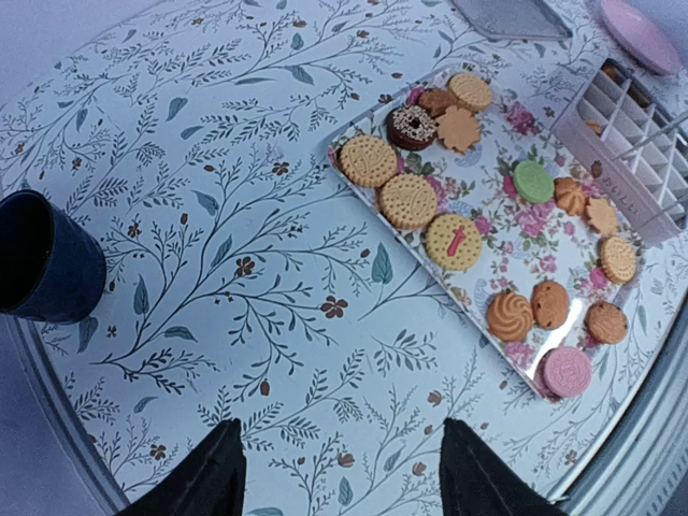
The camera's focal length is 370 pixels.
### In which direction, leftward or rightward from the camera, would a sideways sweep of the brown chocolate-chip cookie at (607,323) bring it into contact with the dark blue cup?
leftward

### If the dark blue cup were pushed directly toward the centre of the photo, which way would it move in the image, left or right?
right

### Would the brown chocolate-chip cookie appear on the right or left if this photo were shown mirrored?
left

